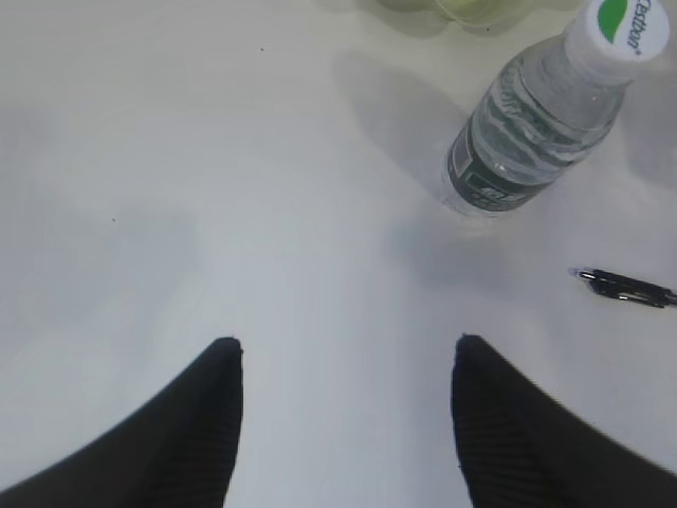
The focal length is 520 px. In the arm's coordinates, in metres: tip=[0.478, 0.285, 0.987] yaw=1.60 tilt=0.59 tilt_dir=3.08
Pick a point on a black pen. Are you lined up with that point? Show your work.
Black pen: pixel (615, 286)
Going straight down, the gripper lands at: (322, 359)
Gap right in the image ≈ 0.190 m
Gap up in the image ≈ 0.049 m
Image right, in the arm's axes = (cos(yaw), sin(yaw)) = (cos(1.60), sin(1.60)) = (-0.029, 1.000)
Image up, in the arm's axes = (-sin(yaw), cos(yaw)) = (-1.000, -0.029)
Move = gap right * image right + gap up * image up = 0.190 * (-0.029, 1.000) + 0.049 * (-1.000, -0.029) = (-0.055, 0.189) m
New position = tip + move = (0.478, 0.285) + (-0.055, 0.189) = (0.423, 0.474) m
Distance to move = sqrt((-0.055)^2 + 0.189^2) = 0.197 m
Lined up (within 0.02 m)? 0.197 >= 0.02, so no
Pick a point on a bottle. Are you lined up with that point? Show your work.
Bottle: pixel (551, 106)
Going straight down, the gripper lands at: (322, 359)
Gap right in the image ≈ 0.092 m
Gap up in the image ≈ 0.109 m
Image right, in the arm's axes = (cos(yaw), sin(yaw)) = (cos(1.60), sin(1.60)) = (-0.029, 1.000)
Image up, in the arm's axes = (-sin(yaw), cos(yaw)) = (-1.000, -0.029)
Move = gap right * image right + gap up * image up = 0.092 * (-0.029, 1.000) + 0.109 * (-1.000, -0.029) = (-0.112, 0.089) m
New position = tip + move = (0.478, 0.285) + (-0.112, 0.089) = (0.366, 0.374) m
Distance to move = sqrt((-0.112)^2 + 0.089^2) = 0.143 m
Lined up (within 0.02 m)? 0.143 >= 0.02, so no
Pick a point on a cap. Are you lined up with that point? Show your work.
Cap: pixel (615, 36)
Going straight down, the gripper lands at: (322, 359)
Gap right in the image ≈ 0.097 m
Gap up in the image ≈ 0.117 m
Image right, in the arm's axes = (cos(yaw), sin(yaw)) = (cos(1.60), sin(1.60)) = (-0.029, 1.000)
Image up, in the arm's axes = (-sin(yaw), cos(yaw)) = (-1.000, -0.029)
Move = gap right * image right + gap up * image up = 0.097 * (-0.029, 1.000) + 0.117 * (-1.000, -0.029) = (-0.120, 0.094) m
New position = tip + move = (0.478, 0.285) + (-0.120, 0.094) = (0.358, 0.379) m
Distance to move = sqrt((-0.120)^2 + 0.094^2) = 0.152 m
Lined up (within 0.02 m)? 0.152 >= 0.02, so no
